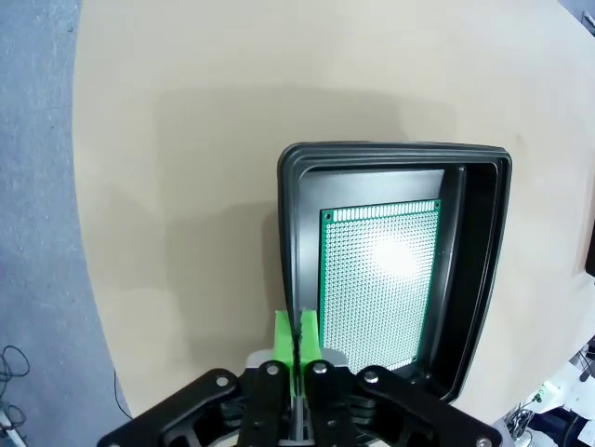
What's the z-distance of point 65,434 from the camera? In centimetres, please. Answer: 104.7 cm
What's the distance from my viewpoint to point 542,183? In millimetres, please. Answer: 277 mm
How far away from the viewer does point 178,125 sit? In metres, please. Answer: 0.152 m
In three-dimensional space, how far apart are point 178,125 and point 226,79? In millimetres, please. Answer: 33 mm
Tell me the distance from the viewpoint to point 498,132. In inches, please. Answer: 9.2 in
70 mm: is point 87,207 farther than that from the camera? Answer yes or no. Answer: yes
